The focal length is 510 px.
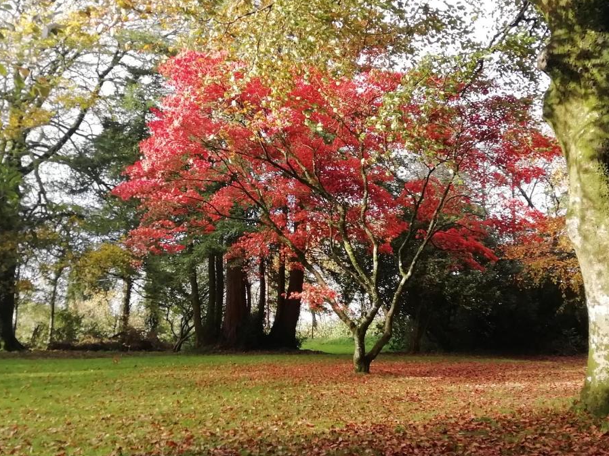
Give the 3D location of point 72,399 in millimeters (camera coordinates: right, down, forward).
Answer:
(-3684, 2723, 8322)

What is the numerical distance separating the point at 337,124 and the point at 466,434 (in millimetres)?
7370

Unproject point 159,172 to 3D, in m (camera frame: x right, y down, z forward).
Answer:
(-3.76, -1.44, 13.43)

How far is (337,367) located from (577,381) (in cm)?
545

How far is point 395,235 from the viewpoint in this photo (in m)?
13.7

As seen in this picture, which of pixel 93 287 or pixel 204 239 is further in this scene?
pixel 93 287

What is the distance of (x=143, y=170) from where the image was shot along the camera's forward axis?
13611mm

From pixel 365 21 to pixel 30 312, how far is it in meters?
26.7

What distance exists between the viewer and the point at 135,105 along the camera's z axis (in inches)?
775

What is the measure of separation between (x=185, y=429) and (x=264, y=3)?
21.2 feet

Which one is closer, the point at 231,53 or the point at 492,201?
the point at 231,53

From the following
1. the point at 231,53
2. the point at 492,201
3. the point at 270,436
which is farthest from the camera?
the point at 492,201

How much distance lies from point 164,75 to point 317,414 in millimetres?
9127

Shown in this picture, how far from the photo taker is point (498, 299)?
1802 centimetres

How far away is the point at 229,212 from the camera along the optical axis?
623 inches

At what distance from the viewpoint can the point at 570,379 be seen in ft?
34.5

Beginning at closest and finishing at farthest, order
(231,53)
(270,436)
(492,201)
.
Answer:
(270,436)
(231,53)
(492,201)

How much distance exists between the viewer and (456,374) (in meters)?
11.8

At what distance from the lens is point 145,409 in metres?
7.33

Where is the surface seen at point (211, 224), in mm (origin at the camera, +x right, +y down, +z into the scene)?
(-2757, -94, 15398)

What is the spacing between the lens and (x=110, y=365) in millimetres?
13730

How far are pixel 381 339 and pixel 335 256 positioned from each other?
6.99ft

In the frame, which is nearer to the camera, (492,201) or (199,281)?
(492,201)
